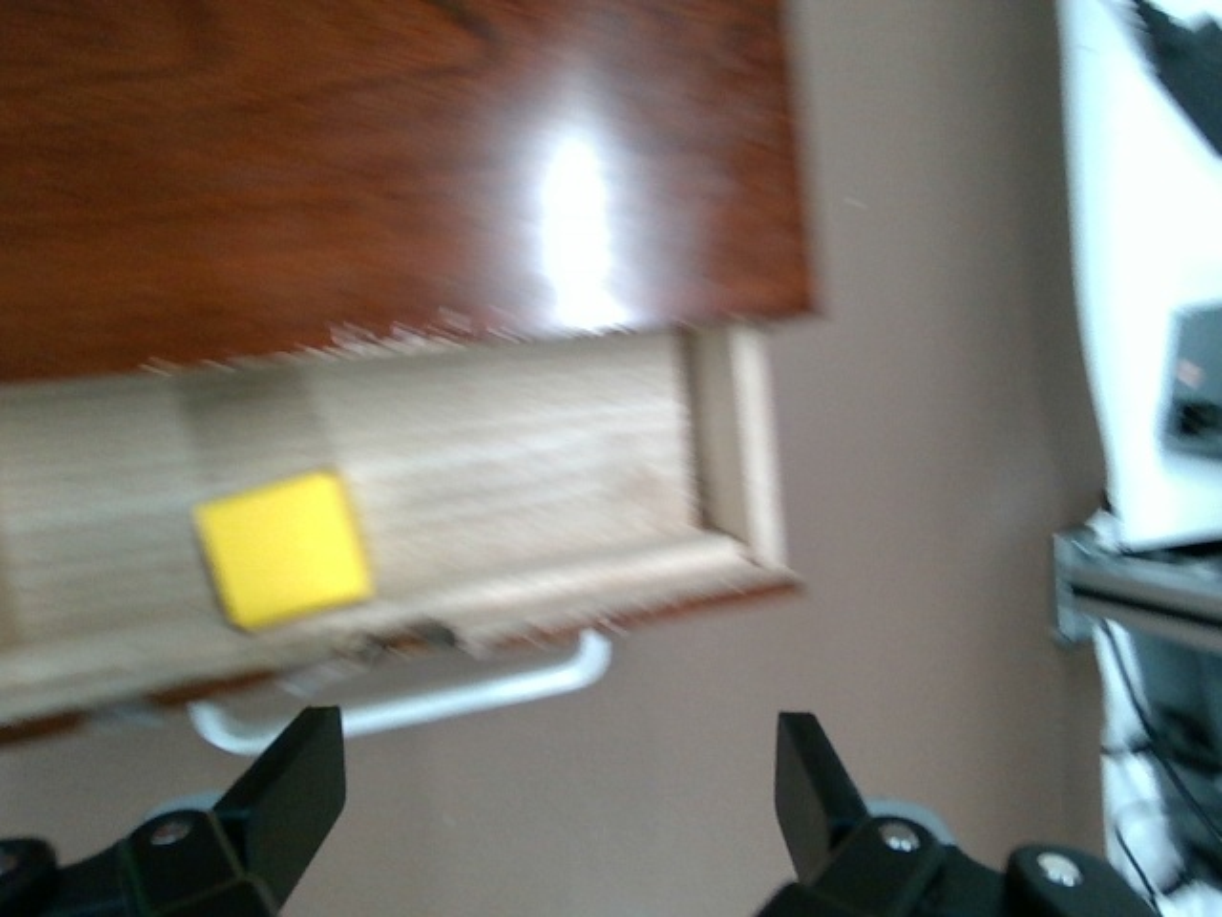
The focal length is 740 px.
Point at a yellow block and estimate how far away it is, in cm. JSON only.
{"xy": [281, 543], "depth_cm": 29.4}
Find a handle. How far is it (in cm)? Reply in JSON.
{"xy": [485, 682], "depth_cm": 32.0}
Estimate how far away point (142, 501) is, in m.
0.31
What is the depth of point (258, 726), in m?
0.30
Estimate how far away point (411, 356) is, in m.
0.33
